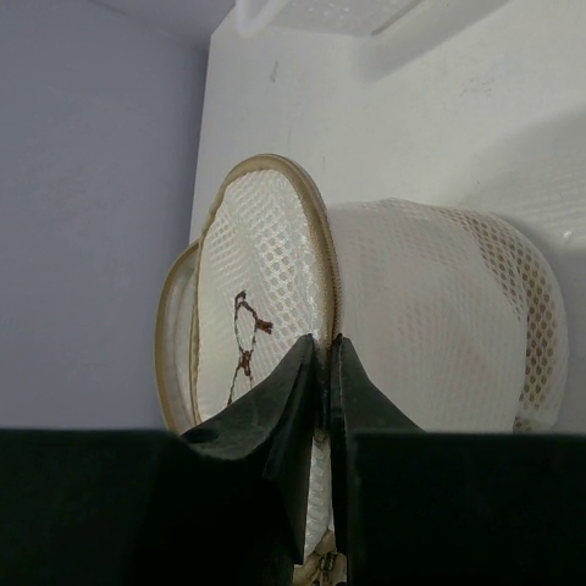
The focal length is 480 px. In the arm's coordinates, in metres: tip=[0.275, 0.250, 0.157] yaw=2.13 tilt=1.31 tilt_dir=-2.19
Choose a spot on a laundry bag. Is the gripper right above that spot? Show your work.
Laundry bag: pixel (444, 299)
Spot straight below the gripper: (582, 367)
Offset right in the image ≈ -0.008 m
Offset up in the image ≈ 0.024 m
Image right, in the arm's axes = (cos(yaw), sin(yaw)) = (cos(2.13), sin(2.13)) = (-0.531, 0.848)
Image up, in the arm's axes = (-sin(yaw), cos(yaw)) = (-0.848, -0.531)
Move = offset right × image right + offset up × image up = -0.008 × (-0.531, 0.848) + 0.024 × (-0.848, -0.531) = (-0.016, -0.020) m
New position = tip + move = (0.275, 0.250) + (-0.016, -0.020) = (0.259, 0.230) m
Length of the move = √((-0.016)² + (-0.020)²) = 0.026 m
Lined up (within 0.02 m)? 0.026 ≥ 0.02, so no
